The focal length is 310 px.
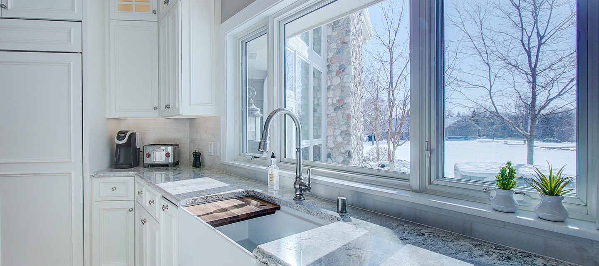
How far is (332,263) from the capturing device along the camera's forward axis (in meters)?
0.84

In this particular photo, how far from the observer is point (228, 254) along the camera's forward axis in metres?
1.19

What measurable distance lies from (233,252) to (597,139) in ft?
3.99

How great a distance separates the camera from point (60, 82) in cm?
243

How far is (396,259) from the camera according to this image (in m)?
0.87

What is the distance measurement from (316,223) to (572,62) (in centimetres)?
107

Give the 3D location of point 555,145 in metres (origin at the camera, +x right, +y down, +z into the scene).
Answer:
(0.81, 0.04, 0.97)

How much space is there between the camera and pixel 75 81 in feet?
8.05

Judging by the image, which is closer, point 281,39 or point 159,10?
point 281,39

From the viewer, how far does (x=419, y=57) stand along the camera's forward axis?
129cm

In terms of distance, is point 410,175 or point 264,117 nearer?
point 410,175

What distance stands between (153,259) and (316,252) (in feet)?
5.20

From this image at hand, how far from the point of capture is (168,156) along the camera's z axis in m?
2.87

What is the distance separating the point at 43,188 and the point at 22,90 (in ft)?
2.54

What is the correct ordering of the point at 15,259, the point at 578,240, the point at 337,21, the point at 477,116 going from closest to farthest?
1. the point at 578,240
2. the point at 477,116
3. the point at 337,21
4. the point at 15,259

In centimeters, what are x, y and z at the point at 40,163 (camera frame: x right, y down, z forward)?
(-202, 23, 240)

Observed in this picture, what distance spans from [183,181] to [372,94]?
56.1 inches

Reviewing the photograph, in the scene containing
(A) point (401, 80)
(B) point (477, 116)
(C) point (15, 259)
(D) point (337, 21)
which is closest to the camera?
(B) point (477, 116)

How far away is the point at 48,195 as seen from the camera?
2.43 m

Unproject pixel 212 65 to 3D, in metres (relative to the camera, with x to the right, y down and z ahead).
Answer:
(-0.75, -0.59, 2.66)

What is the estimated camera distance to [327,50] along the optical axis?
6.79ft

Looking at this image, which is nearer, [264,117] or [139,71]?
[264,117]

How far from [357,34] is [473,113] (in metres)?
0.88
